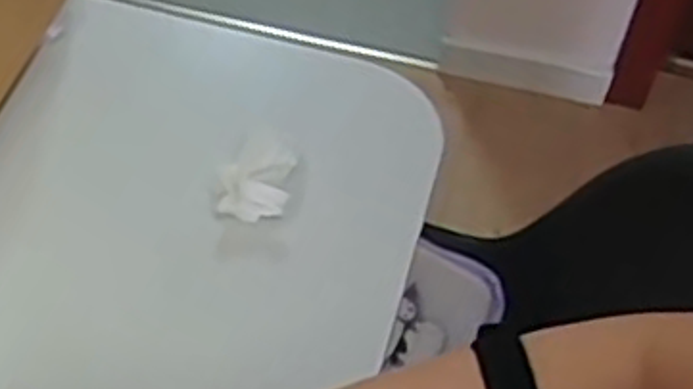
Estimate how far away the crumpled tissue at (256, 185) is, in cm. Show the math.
Edge pixels: (266, 136), (245, 223)
Physical span ≈ 7.0 cm
Span in pixels = √((266 - 245)² + (223 - 136)²) = 89 px
Focal length ≈ 1070 px
Depth = focal length × physical span / span in pixels = 1070 × 7.0 / 89 = 84.2 cm
